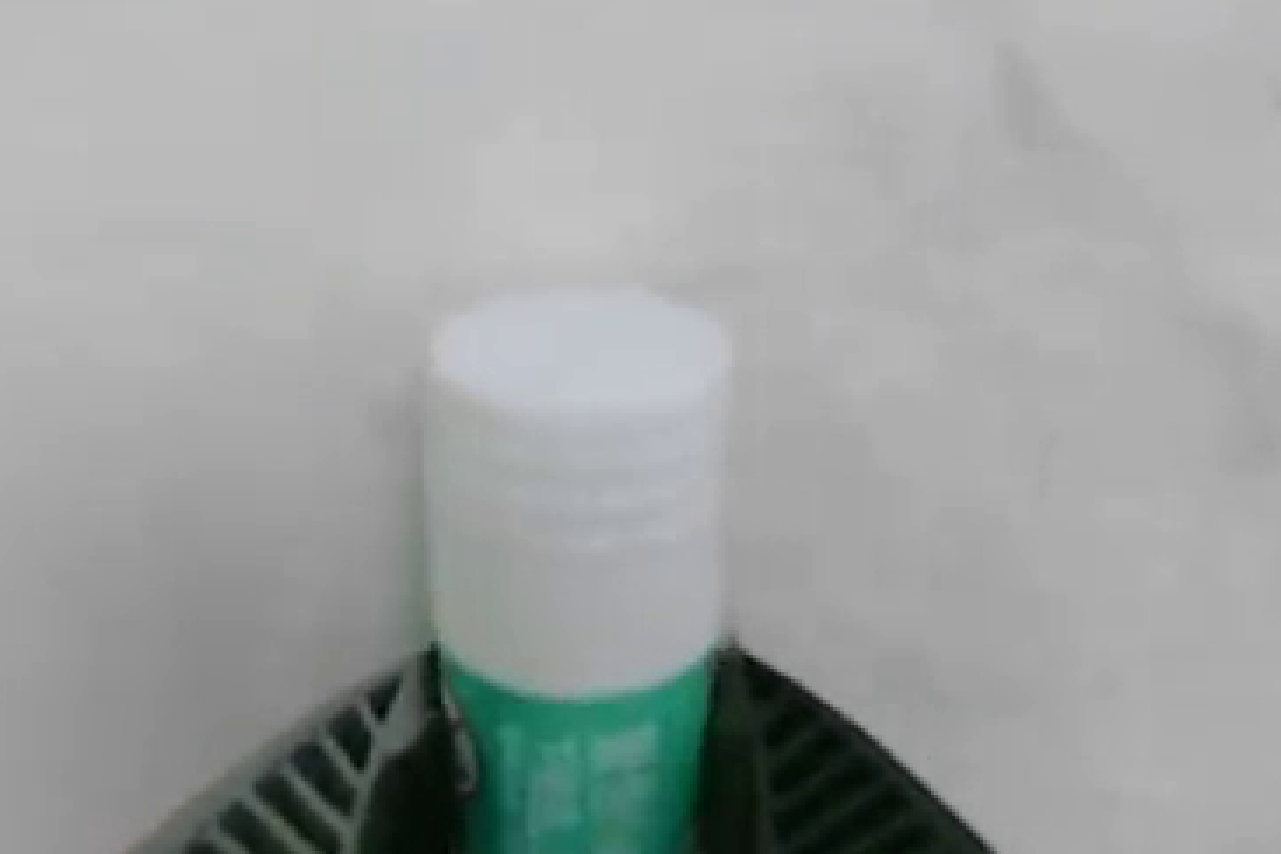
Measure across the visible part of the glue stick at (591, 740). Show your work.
Physical size ≈ 1.8 cm
Edges: (460, 740), (698, 740)
Size in the image = 698 − 460 = 238 px
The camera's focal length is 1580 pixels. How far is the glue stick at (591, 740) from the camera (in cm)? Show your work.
Distance from the camera = focal length × physical size / size in the image = 1580 × 1.8 / 238 = 11.9 cm
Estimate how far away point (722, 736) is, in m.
0.116
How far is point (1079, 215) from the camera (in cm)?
12.2
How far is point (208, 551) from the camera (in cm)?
13.5
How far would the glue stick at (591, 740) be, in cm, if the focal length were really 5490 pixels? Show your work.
Distance from the camera = focal length × physical size / size in the image = 5490 × 1.8 / 238 = 41.5 cm
